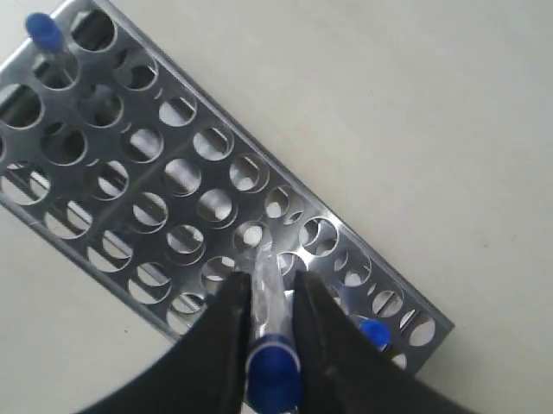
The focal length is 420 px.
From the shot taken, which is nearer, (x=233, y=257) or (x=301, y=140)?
(x=233, y=257)

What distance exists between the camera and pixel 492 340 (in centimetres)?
35.4

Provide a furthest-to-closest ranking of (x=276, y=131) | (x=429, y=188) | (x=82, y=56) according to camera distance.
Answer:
(x=429, y=188) → (x=276, y=131) → (x=82, y=56)

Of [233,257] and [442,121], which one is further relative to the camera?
[442,121]

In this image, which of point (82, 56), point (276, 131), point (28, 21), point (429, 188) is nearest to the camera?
point (28, 21)

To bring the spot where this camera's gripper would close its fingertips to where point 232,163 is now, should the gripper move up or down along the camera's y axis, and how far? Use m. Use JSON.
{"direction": "up", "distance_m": 0.046}

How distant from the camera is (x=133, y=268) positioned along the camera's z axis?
0.220 m

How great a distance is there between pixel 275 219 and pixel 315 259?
32 millimetres

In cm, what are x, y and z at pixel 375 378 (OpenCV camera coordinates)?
(1.6, 3.1, 7.0)

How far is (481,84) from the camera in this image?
34.6 centimetres

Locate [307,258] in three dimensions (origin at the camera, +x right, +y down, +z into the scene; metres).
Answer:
(0.018, 0.038, 0.235)

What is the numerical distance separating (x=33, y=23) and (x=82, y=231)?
98 millimetres

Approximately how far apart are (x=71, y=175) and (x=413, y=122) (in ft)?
0.814

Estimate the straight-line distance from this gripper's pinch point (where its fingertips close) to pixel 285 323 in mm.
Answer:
18

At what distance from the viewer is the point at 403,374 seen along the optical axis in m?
0.071

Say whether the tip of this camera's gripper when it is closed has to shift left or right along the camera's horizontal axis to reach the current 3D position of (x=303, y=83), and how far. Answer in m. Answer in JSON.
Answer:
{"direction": "right", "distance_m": 0.022}

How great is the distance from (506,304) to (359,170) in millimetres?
170

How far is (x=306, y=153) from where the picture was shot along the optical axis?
32.2cm

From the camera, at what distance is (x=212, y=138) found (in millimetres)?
225

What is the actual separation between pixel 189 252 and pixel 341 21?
21.0 cm

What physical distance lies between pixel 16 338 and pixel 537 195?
40.9 cm

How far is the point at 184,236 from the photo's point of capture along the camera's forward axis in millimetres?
227

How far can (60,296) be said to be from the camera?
29.3cm

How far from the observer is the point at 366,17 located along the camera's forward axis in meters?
0.326

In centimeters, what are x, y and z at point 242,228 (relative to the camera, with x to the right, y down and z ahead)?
(-1.8, 2.1, 23.0)

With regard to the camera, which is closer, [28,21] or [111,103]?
[28,21]

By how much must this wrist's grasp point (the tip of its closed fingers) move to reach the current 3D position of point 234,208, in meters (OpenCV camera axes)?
(-0.021, -0.022, 0.108)
